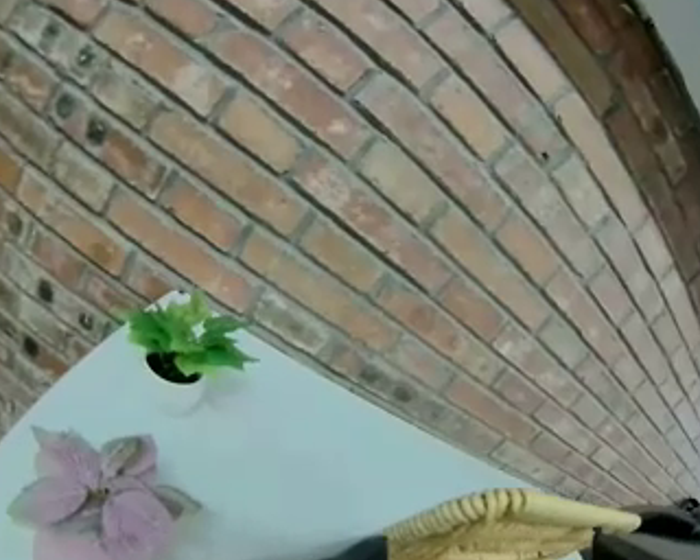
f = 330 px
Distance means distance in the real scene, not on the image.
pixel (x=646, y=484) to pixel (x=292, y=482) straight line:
98.9 centimeters.
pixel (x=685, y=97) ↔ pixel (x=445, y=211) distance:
44.0 centimeters.
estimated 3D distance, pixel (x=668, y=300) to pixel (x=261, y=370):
68.3 centimeters.
